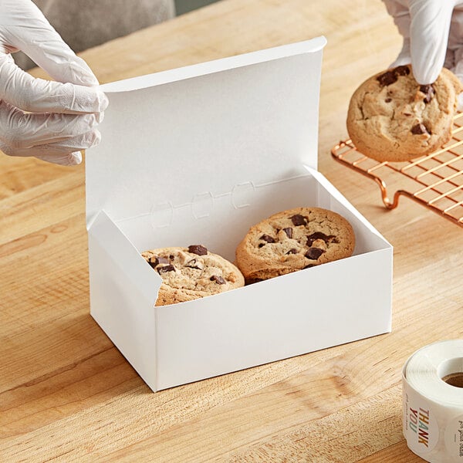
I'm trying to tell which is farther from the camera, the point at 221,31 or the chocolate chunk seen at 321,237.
The point at 221,31 lies farther out.
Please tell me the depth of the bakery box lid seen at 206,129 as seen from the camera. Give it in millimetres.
Close to 877 millimetres.
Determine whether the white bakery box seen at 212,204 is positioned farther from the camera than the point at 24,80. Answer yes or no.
yes
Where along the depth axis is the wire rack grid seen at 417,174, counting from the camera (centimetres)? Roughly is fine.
That's 98 centimetres.
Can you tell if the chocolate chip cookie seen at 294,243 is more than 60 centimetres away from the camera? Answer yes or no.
yes
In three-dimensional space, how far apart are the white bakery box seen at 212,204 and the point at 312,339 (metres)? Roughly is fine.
About 0.14 metres.
